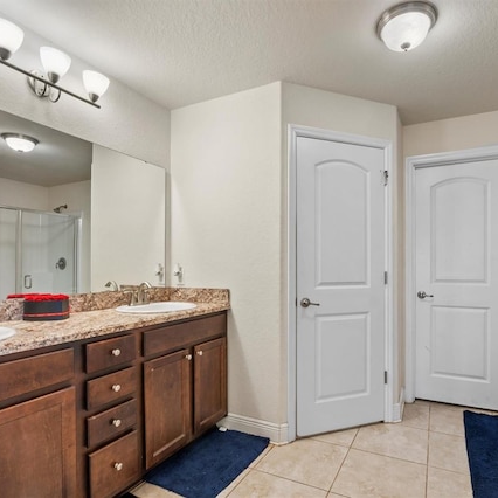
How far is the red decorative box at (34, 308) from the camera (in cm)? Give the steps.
Edges: (6, 298), (69, 298)
Actual size ~ 31.2 cm
Size in the image = 69 - 6 = 63 px
Focal length ~ 340 px
Distance from the camera = focal length * actual size / size in the image = 340 * 31.2 / 63 = 168.4 cm
